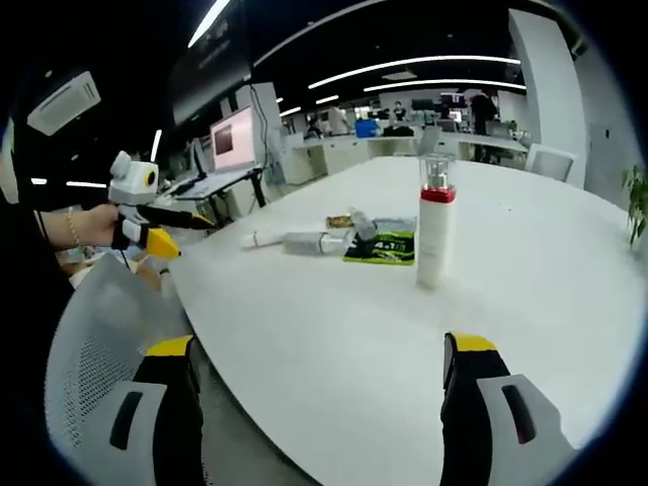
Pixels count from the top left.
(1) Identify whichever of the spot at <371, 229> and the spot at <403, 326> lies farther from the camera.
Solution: spot at <371, 229>
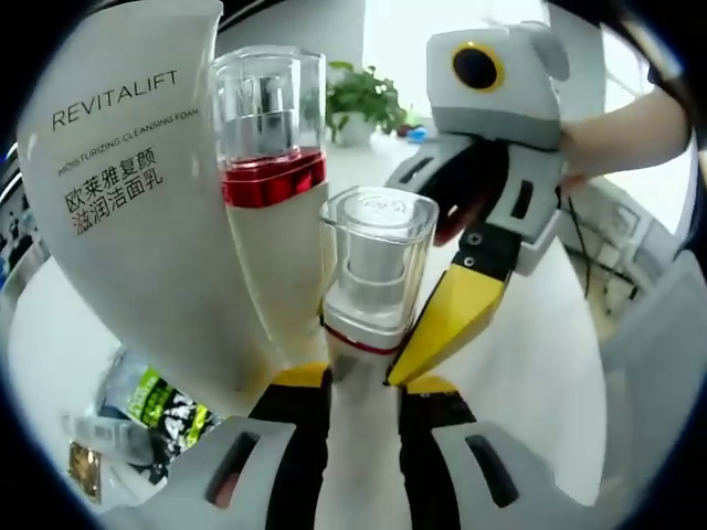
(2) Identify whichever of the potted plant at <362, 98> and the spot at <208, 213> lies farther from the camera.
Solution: potted plant at <362, 98>
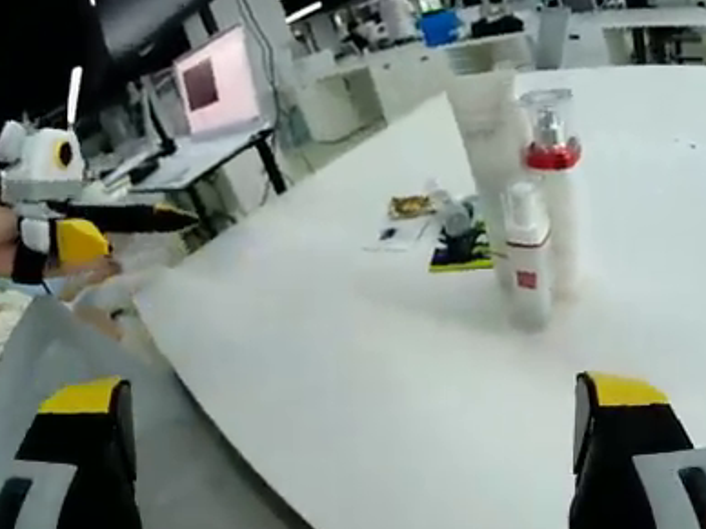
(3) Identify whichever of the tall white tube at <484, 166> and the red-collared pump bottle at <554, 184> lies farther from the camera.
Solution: tall white tube
